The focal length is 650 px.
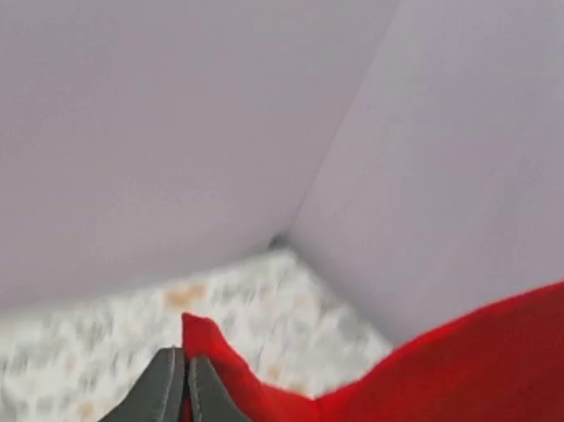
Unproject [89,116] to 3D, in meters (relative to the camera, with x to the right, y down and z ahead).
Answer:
(-0.195, -0.097, 0.652)

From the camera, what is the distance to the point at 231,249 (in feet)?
3.28

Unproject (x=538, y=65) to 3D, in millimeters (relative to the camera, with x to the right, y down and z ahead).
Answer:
(291, -164, 814)

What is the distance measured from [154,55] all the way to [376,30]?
0.37 metres

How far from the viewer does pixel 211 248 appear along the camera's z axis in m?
0.96

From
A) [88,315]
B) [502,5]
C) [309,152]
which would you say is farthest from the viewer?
[309,152]

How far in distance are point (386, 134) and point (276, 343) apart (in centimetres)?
33.7

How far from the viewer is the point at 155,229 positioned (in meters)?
0.84

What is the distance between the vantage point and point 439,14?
0.89 m

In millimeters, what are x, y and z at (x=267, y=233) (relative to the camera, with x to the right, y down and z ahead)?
(-24, 37, 1047)

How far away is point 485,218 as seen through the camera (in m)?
0.87

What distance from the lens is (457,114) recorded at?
88.7 centimetres

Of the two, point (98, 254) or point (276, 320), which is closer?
point (98, 254)

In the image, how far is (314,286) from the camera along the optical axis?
100.0 cm

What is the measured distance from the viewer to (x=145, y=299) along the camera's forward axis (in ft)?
2.74

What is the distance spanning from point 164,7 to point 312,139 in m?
0.38

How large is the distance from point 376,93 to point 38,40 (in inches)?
20.79

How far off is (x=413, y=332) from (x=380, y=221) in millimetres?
168

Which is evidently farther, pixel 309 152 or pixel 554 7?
pixel 309 152

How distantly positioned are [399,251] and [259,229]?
213 mm

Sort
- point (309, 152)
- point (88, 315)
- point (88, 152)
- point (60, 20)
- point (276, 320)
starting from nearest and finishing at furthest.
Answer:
1. point (60, 20)
2. point (88, 152)
3. point (88, 315)
4. point (276, 320)
5. point (309, 152)

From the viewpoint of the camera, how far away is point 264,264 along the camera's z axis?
1000 millimetres

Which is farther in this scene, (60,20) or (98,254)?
(98,254)
